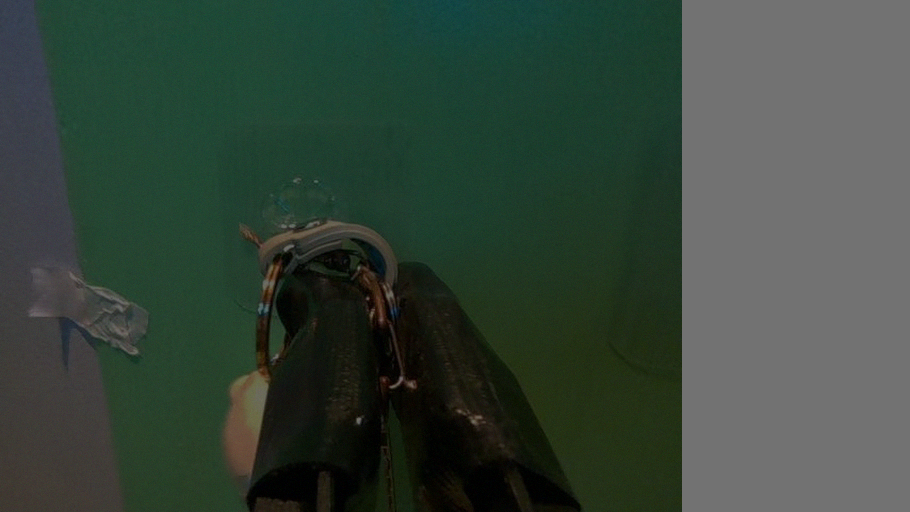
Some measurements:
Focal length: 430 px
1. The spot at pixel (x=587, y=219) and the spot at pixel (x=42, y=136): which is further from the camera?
The spot at pixel (x=42, y=136)
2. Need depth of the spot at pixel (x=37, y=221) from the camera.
0.16 m
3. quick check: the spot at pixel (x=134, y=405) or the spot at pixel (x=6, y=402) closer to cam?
The spot at pixel (x=134, y=405)
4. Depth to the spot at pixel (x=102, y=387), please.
0.17 m
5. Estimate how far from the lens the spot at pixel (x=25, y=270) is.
0.17 m
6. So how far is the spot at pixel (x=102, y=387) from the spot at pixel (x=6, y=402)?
0.07 m
